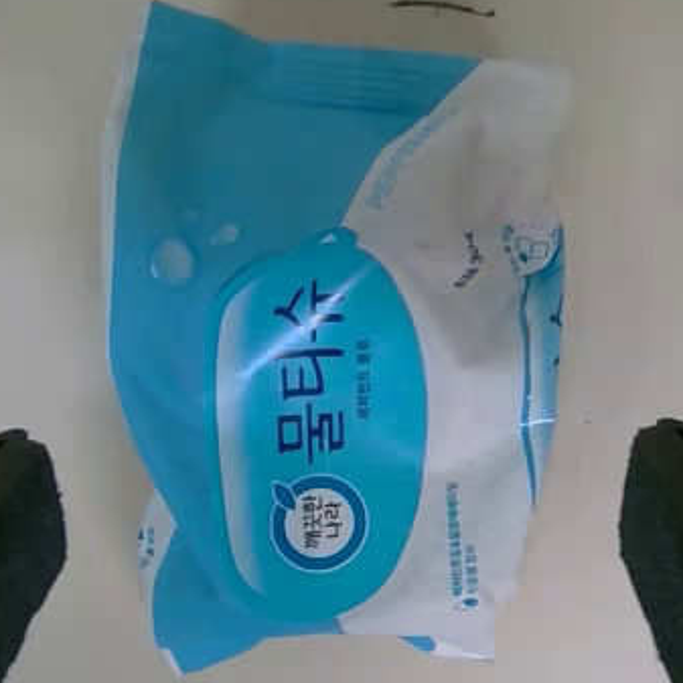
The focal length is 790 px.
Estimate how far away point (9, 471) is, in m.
0.104
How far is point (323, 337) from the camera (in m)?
0.138
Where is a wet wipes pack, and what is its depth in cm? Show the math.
Pixel: (337, 238)
Opposite edges: (326, 631), (336, 48)
Size in pixels = √((336 - 326)² + (631 - 48)²) = 583 px
Real size ≈ 10.9 cm
Depth = focal length × real size / size in pixels = 790 × 10.9 / 583 = 14.8 cm
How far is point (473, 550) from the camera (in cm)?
15.8
